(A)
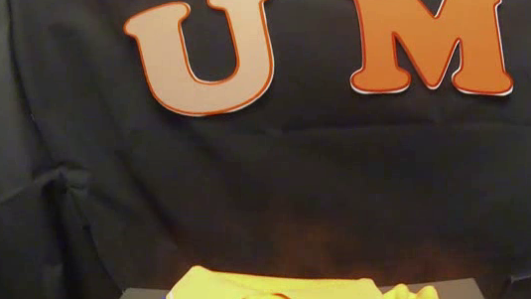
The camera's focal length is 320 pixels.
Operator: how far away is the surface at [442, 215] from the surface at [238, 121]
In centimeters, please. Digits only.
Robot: 53.7
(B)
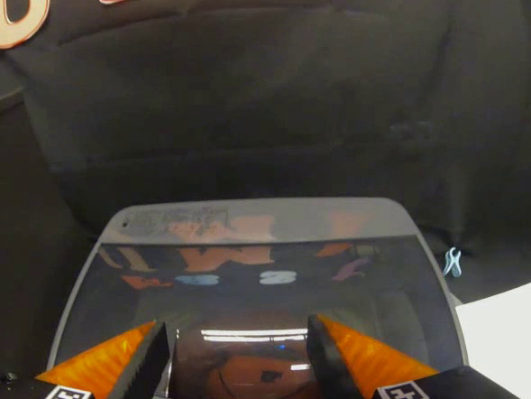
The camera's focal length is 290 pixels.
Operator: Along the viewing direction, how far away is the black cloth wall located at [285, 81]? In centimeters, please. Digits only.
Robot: 64.3
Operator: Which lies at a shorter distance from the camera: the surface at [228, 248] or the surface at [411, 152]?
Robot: surface at [228, 248]
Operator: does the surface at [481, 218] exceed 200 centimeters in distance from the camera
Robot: no
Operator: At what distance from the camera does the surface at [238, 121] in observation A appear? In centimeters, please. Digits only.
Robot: 67.0
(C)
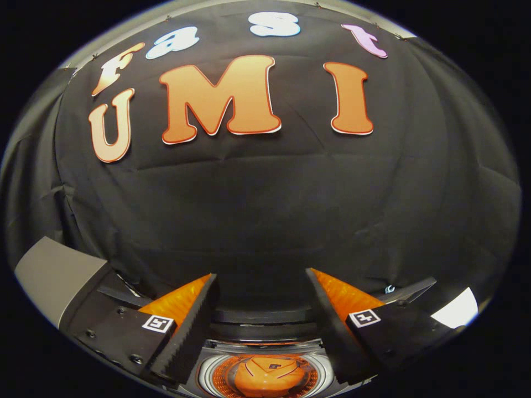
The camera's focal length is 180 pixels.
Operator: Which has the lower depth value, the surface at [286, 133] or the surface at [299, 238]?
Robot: surface at [286, 133]
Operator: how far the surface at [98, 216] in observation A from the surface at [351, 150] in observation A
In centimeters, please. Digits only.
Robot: 62.2
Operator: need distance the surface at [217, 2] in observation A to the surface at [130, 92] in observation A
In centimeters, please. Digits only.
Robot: 29.5
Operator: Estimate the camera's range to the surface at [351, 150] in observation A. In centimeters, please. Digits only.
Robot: 65.7
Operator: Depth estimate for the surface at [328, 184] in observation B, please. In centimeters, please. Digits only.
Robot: 85.3
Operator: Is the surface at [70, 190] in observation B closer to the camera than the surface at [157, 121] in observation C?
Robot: no
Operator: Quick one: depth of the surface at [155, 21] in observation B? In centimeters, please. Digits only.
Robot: 50.5
